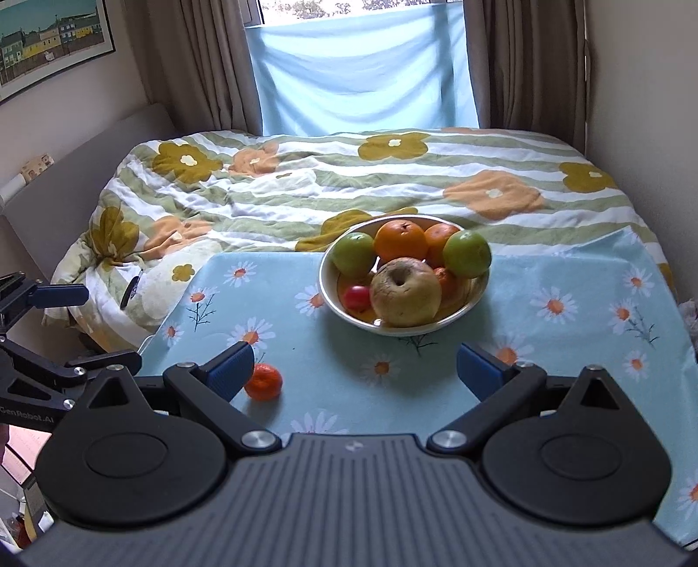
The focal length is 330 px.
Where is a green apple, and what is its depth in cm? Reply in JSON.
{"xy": [466, 251], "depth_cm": 31.8}
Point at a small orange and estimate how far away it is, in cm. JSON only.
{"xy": [398, 239], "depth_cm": 34.1}
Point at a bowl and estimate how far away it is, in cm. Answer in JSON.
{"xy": [328, 278], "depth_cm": 38.2}
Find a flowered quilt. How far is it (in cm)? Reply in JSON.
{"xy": [187, 199], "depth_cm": 106.4}
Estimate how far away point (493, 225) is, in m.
0.721
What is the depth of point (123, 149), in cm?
113.7
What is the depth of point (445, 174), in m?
0.943
